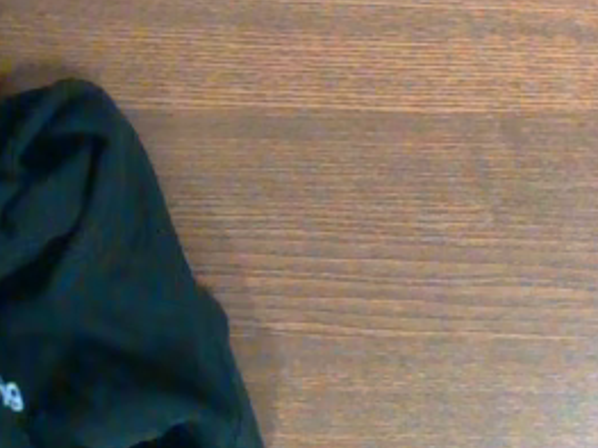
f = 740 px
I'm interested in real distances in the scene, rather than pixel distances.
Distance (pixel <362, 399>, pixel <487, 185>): 4.5 inches
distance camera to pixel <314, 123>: 13.6 inches
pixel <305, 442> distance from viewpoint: 13.2 inches
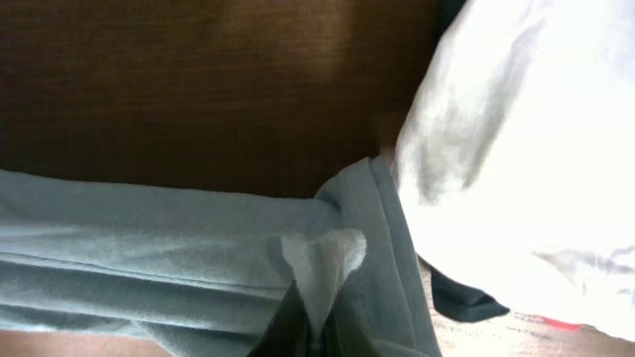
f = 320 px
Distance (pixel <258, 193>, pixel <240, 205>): 0.6 inches
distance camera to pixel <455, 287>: 6.6 inches
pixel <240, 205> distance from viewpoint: 8.1 inches
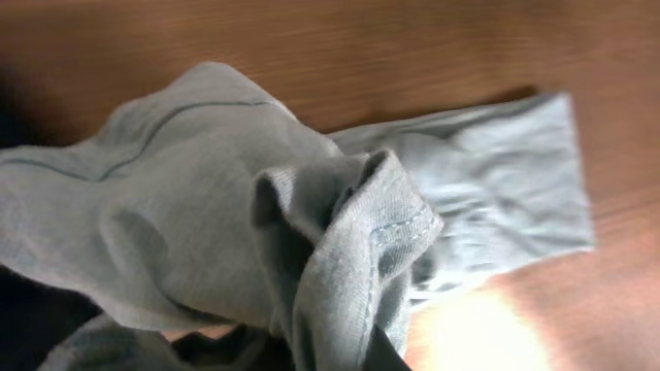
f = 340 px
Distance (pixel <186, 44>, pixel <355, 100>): 5.0 inches
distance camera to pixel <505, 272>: 12.1 inches
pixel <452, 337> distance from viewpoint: 11.7 inches
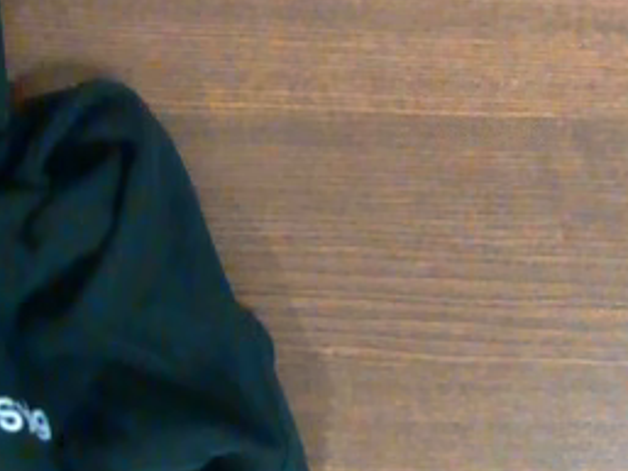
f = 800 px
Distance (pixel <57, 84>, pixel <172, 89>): 1.9 inches
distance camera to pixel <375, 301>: 13.1 inches
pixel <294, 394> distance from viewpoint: 13.0 inches
